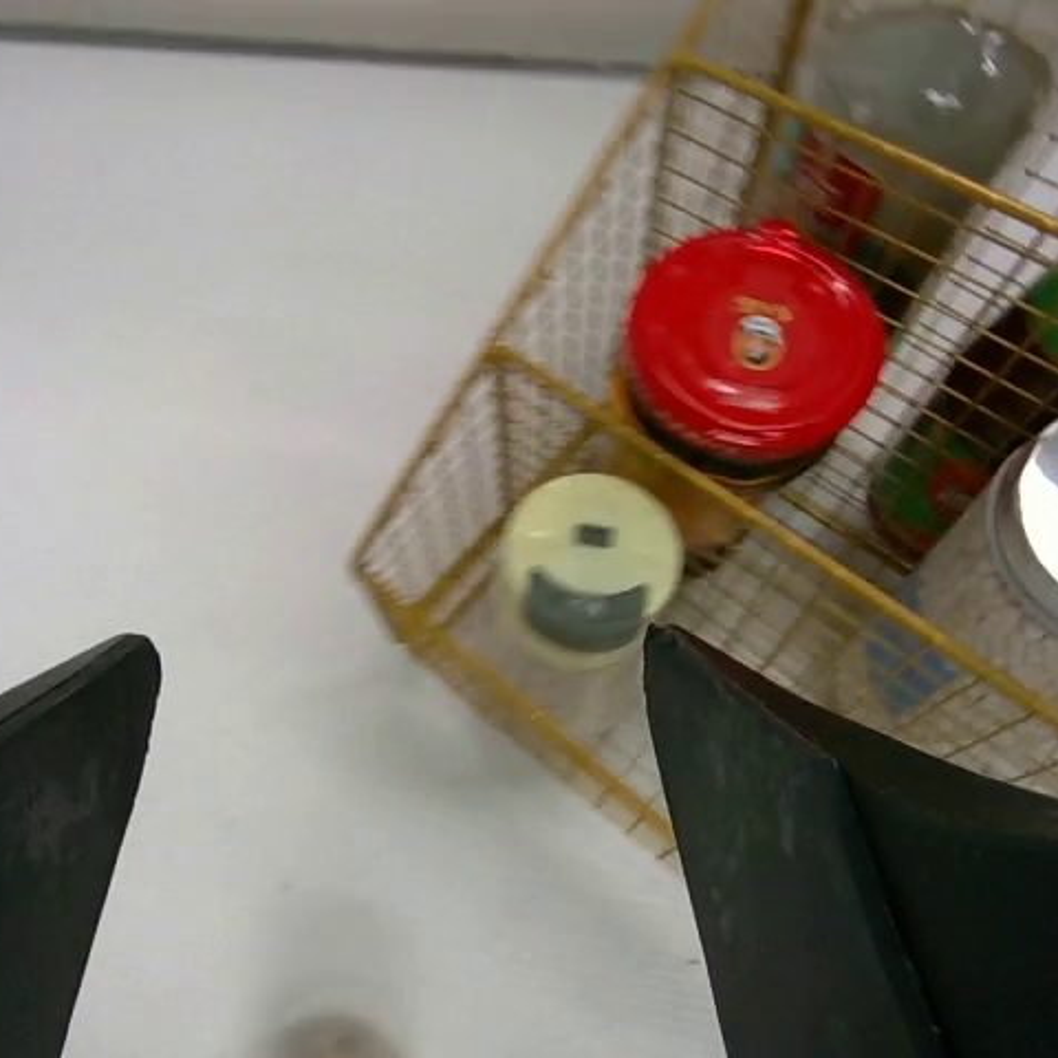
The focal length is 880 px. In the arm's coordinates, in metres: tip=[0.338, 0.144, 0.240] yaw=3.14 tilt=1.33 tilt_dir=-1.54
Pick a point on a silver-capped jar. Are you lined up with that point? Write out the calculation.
Silver-capped jar: pixel (1026, 583)
Spot straight below the gripper: (493, 827)
Error right in the picture ≈ 0.127 m
Error up in the picture ≈ 0.022 m
Picture right, in the arm's axes = (cos(yaw), sin(yaw)) = (cos(3.14), sin(3.14)) = (-1.000, 0.002)
Picture up, in the arm's axes = (-sin(yaw), cos(yaw)) = (-0.002, -1.000)
Move = error right × picture right + error up × picture up = 0.127 × (-1.000, 0.002) + 0.022 × (-0.002, -1.000) = (-0.127, -0.022) m
Goal = tip + move = (0.338, 0.144) + (-0.127, -0.022) = (0.211, 0.122) m
Length of the move = √((-0.127)² + (-0.022)²) = 0.129 m
Lined up (within 0.02 m)? 0.129 ≥ 0.02, so no
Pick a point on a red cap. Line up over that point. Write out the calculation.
Red cap: pixel (757, 336)
Spot straight below the gripper: (493, 827)
Error right in the picture ≈ 0.084 m
Error up in the picture ≈ 0.092 m
Picture right, in the arm's axes = (cos(yaw), sin(yaw)) = (cos(3.14), sin(3.14)) = (-1.000, 0.002)
Picture up, in the arm's axes = (-sin(yaw), cos(yaw)) = (-0.002, -1.000)
Move = error right × picture right + error up × picture up = 0.084 × (-1.000, 0.002) + 0.092 × (-0.002, -1.000) = (-0.084, -0.092) m
Goal = tip + move = (0.338, 0.144) + (-0.084, -0.092) = (0.254, 0.052) m
Length of the move = √((-0.084)² + (-0.092)²) = 0.125 m
Already lined up (within 0.02 m)? 0.125 ≥ 0.02, so no
